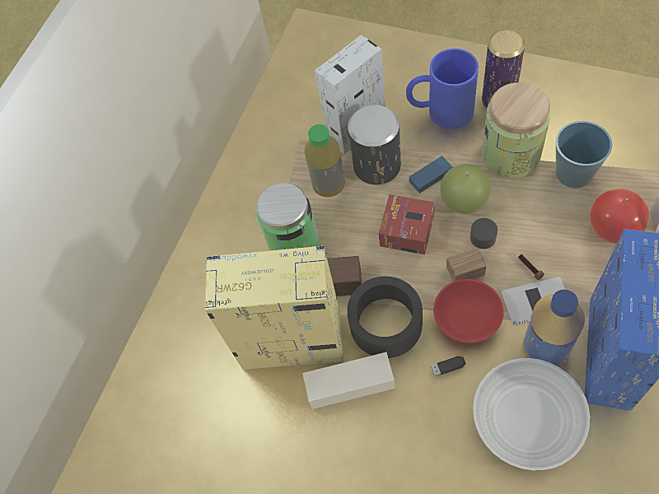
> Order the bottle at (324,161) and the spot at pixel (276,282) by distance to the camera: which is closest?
The spot at pixel (276,282) is nearer the lens.
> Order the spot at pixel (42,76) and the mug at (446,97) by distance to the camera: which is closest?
The spot at pixel (42,76) is nearer the lens.
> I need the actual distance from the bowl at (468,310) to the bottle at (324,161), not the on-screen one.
About 292 millimeters apart.
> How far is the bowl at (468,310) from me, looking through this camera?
1055 millimeters.
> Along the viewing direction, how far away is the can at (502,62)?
Close to 1106 millimeters.
